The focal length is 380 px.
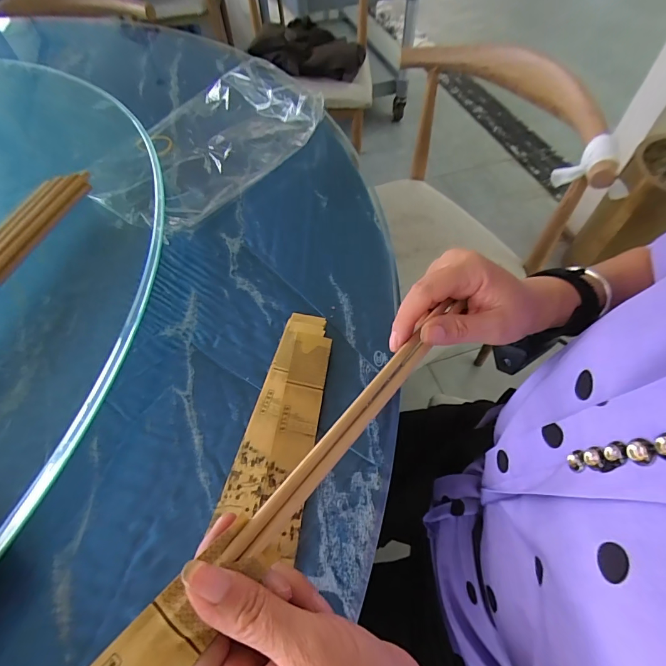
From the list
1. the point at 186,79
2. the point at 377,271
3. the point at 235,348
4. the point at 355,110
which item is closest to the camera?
the point at 235,348

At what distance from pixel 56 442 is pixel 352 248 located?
0.30m

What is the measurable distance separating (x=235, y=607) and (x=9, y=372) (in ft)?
0.85

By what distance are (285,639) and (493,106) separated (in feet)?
7.24

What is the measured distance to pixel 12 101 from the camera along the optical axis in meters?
0.53

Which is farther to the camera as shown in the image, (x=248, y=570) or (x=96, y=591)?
(x=96, y=591)

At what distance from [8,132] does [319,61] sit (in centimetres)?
102.1

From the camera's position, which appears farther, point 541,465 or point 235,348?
point 235,348

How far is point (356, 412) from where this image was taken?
0.22 m

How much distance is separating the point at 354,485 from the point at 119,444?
0.18m

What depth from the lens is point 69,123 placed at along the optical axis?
1.679ft

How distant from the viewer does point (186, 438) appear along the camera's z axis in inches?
11.63

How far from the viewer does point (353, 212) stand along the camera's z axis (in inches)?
16.62

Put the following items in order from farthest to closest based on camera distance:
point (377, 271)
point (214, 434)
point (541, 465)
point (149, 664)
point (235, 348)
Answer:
1. point (377, 271)
2. point (235, 348)
3. point (214, 434)
4. point (541, 465)
5. point (149, 664)

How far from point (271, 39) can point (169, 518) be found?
5.061ft

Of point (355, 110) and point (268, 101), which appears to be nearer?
point (268, 101)

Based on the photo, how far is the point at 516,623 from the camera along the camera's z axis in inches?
9.80

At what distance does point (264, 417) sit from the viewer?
0.945 ft

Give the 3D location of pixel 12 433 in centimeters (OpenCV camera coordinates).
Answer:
(-22.4, 7.0, 26.7)

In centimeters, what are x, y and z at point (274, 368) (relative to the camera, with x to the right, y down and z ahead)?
(-4.7, 2.9, 30.9)

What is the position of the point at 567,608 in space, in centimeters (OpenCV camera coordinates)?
(11.7, 13.8, 19.1)

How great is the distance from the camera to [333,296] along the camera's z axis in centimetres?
36.2

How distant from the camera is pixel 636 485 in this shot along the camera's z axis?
0.17 metres
